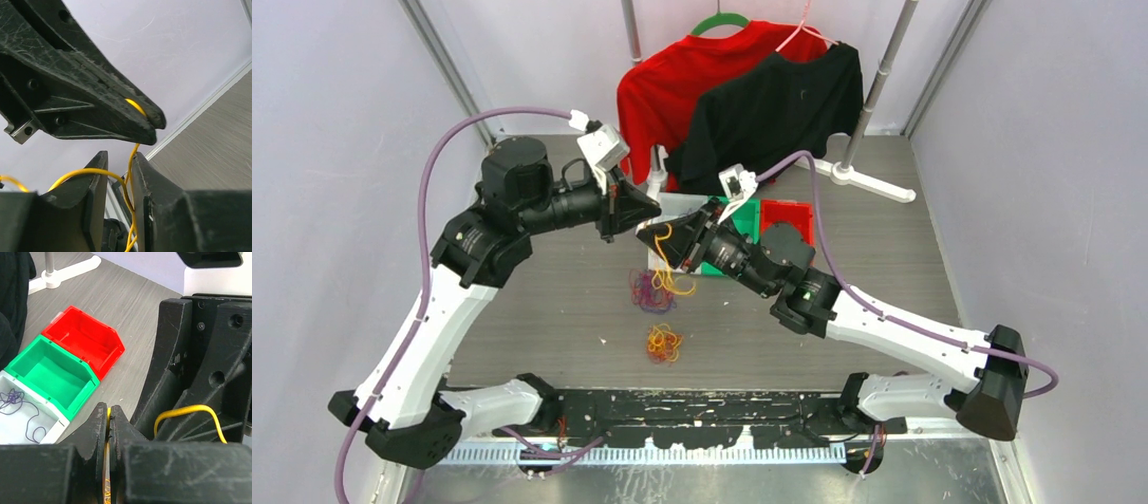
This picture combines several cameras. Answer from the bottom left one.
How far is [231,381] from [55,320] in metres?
0.496

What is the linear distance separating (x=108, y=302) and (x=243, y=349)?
645mm

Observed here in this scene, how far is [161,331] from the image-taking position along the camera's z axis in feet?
0.528

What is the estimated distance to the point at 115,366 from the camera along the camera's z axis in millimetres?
617

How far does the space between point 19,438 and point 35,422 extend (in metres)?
0.047

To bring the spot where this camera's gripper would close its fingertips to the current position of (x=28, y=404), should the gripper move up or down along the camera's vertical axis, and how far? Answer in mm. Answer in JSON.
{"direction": "down", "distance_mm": 43}

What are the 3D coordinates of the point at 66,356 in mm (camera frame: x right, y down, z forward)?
(-142, -51, 527)

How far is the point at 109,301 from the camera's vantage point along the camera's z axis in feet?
2.354

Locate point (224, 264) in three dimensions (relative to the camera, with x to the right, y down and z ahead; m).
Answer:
(0.060, -0.069, 0.142)

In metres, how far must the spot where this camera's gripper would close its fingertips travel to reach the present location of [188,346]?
0.071

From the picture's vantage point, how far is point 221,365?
0.131 m

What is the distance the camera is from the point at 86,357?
0.598m

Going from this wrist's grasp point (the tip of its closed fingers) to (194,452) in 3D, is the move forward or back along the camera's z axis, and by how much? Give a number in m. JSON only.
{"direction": "back", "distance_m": 0.114}

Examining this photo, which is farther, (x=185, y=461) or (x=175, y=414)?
(x=175, y=414)

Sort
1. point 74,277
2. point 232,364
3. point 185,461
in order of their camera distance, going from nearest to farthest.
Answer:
point 185,461 < point 232,364 < point 74,277

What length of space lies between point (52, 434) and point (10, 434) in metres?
0.104

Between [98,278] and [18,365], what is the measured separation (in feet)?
1.403

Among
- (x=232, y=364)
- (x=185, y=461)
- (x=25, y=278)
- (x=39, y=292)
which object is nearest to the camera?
(x=185, y=461)

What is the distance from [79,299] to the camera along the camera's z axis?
0.700 meters

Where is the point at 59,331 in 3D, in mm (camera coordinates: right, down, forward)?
(-175, -123, 590)

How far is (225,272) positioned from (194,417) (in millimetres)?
90

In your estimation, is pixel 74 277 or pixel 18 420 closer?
pixel 18 420

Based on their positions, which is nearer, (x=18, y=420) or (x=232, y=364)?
(x=232, y=364)

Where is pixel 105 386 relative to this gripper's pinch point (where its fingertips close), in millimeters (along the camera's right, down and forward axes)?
(-42, 4, 437)

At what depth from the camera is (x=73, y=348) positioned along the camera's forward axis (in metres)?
0.604

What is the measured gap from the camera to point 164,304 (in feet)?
0.518

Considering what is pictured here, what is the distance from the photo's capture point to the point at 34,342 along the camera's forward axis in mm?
514
